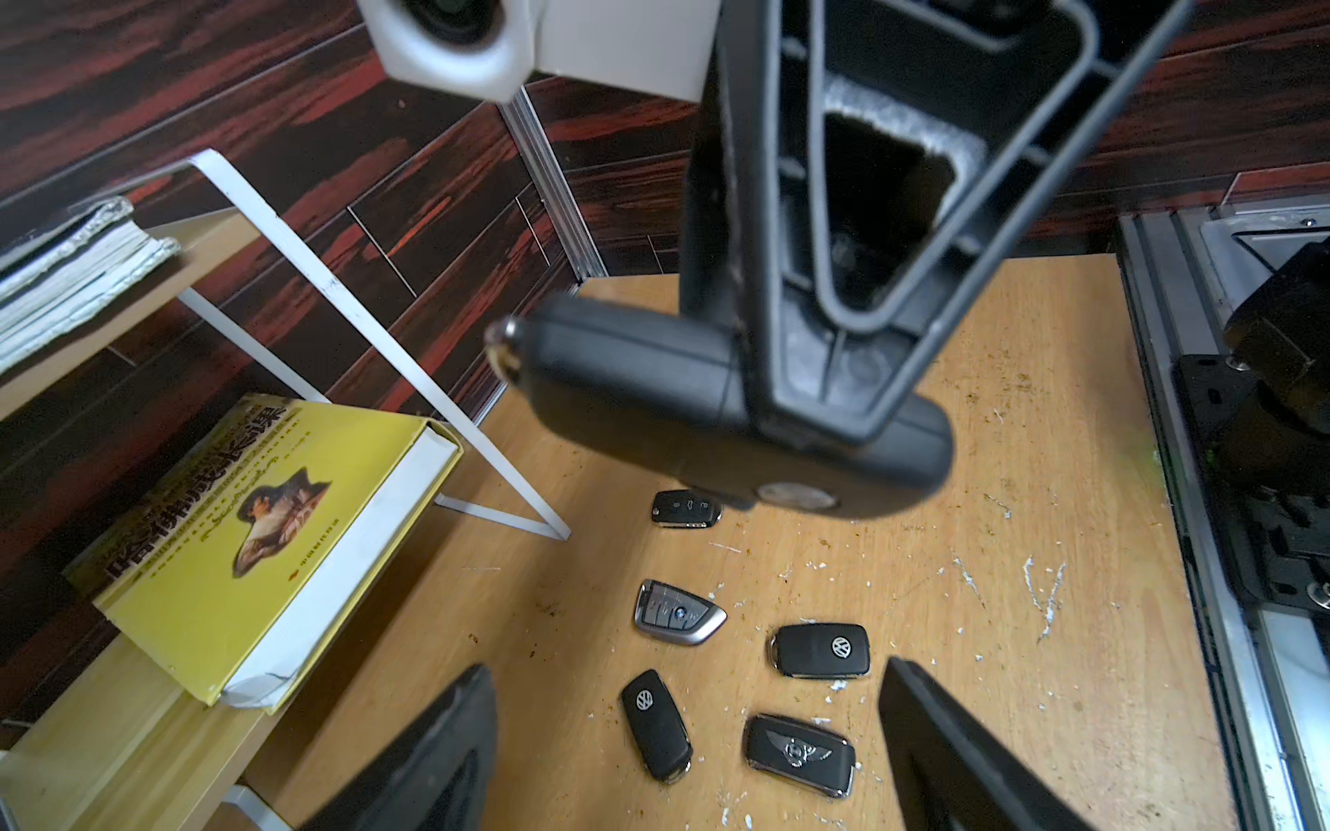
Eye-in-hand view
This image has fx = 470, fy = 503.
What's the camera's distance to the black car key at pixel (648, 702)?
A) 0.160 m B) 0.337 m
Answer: B
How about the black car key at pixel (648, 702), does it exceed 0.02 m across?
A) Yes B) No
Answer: A
